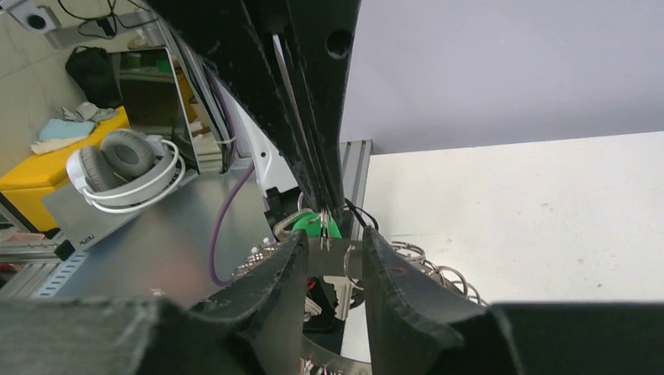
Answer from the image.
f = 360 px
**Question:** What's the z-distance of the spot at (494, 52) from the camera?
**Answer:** 57.7 cm

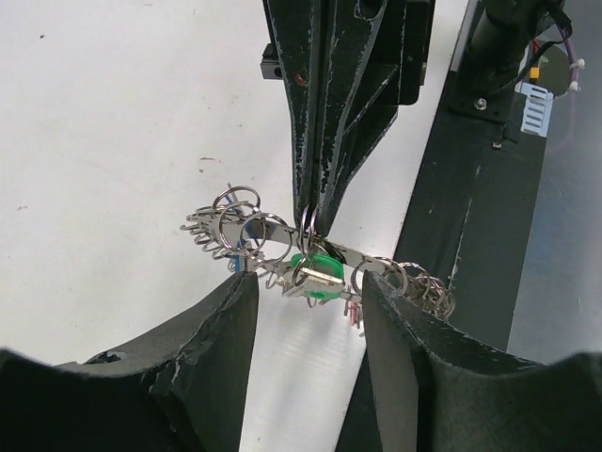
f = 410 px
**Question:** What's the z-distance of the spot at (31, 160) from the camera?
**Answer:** 48.1 cm

